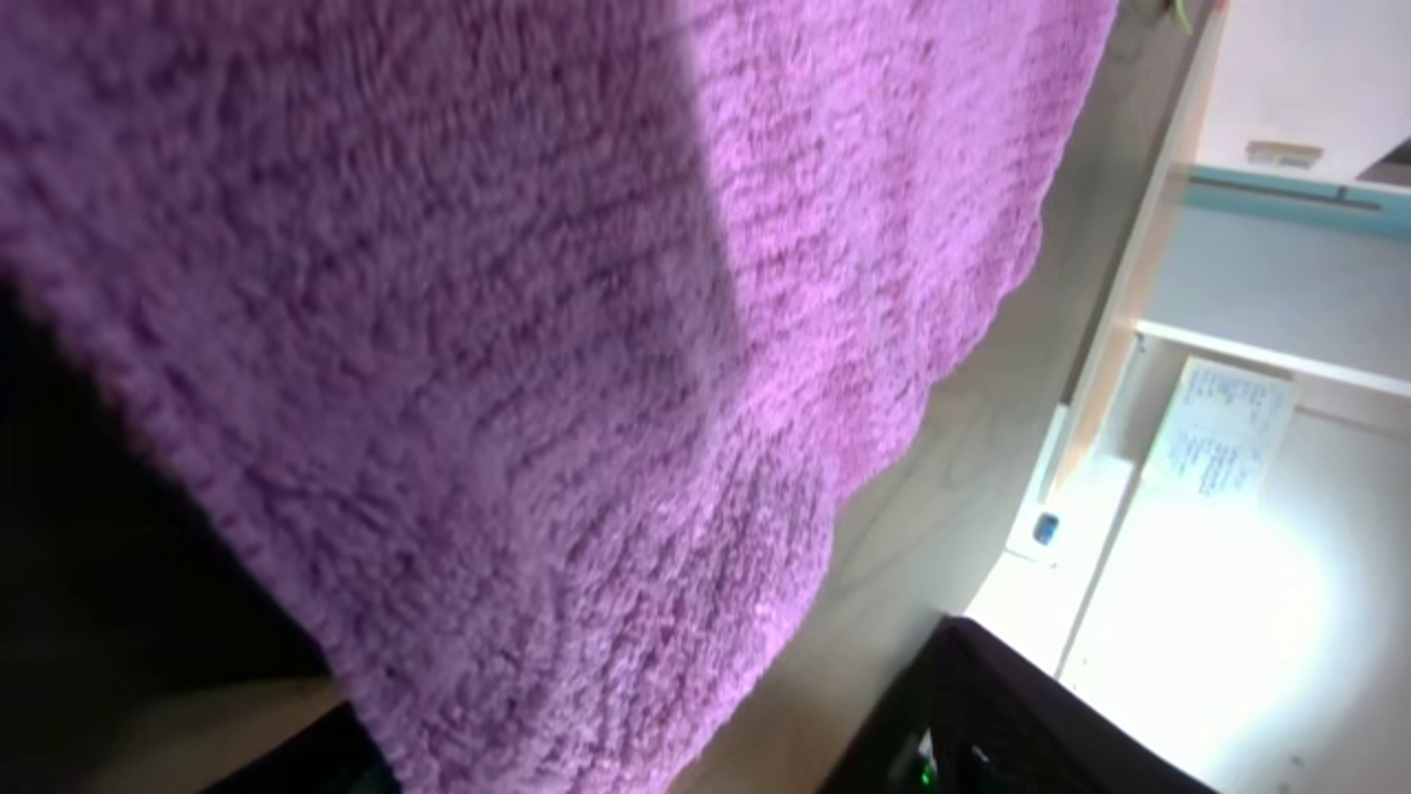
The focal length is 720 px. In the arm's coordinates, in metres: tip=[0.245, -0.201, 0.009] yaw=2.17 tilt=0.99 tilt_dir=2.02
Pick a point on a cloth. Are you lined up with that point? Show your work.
Cloth: pixel (516, 279)
Where the gripper would land, going straight down: (621, 604)
Error right in the image ≈ -0.004 m
Error up in the image ≈ 0.050 m
Image right, in the arm's axes = (cos(yaw), sin(yaw)) = (cos(2.17), sin(2.17)) = (-0.564, 0.826)
Image up, in the arm's axes = (-sin(yaw), cos(yaw)) = (-0.826, -0.564)
Move = error right · image right + error up · image up = -0.004 · (-0.564, 0.826) + 0.050 · (-0.826, -0.564) = (-0.039, -0.032) m
Target = tip + move = (0.245, -0.201) + (-0.039, -0.032) = (0.206, -0.233) m
Length of the move = √((-0.039)² + (-0.032)²) = 0.050 m
Lined up (within 0.02 m)? 0.050 ≥ 0.02, so no
